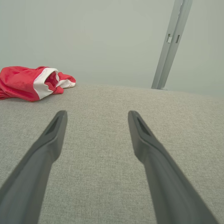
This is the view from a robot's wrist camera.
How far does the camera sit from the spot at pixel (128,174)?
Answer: 20.9 centimetres
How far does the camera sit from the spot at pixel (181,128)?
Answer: 30.4 centimetres
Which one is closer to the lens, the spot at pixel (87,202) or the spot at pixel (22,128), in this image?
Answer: the spot at pixel (87,202)
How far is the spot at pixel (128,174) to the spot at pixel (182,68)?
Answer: 65.9 centimetres
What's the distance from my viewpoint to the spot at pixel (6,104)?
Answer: 29.3 centimetres
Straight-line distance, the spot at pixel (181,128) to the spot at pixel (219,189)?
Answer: 11.6 centimetres
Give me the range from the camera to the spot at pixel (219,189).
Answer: 21.2 centimetres
